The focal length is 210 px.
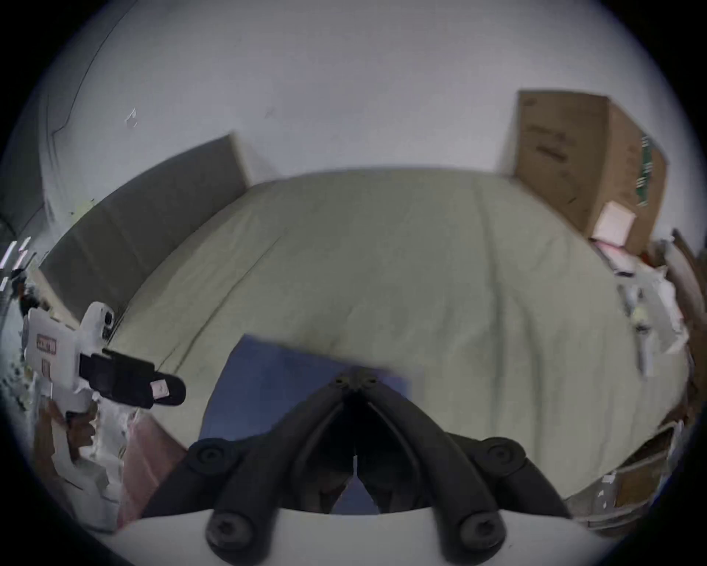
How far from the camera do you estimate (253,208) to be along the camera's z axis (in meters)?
0.733

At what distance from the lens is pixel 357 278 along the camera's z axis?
14.13 inches

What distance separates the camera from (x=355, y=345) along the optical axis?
26.6 centimetres

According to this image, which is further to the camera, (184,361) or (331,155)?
(331,155)

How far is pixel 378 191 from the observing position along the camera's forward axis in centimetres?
64.9

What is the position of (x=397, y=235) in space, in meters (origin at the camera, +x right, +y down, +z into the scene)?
(0.095, -0.104, 0.440)

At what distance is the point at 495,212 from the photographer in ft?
1.599

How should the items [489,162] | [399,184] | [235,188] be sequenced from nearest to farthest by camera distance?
[399,184] → [489,162] → [235,188]

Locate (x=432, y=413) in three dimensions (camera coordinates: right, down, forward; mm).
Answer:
(85, 139, 187)

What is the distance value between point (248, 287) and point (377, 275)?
252 mm

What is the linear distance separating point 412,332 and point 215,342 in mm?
313

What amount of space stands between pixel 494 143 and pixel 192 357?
4.352 ft

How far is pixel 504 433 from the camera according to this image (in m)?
0.148

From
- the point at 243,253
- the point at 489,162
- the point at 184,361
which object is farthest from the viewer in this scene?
the point at 489,162

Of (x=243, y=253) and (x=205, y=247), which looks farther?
(x=205, y=247)

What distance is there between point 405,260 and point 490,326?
0.189m

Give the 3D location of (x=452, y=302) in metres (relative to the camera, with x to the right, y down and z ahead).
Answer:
(0.149, 0.028, 0.292)

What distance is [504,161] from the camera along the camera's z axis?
0.754 metres

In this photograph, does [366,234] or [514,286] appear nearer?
[514,286]

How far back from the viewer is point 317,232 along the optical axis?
0.497m

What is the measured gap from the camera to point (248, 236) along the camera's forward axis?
0.548m

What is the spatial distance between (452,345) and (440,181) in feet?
2.262

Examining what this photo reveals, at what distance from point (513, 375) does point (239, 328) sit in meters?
0.407
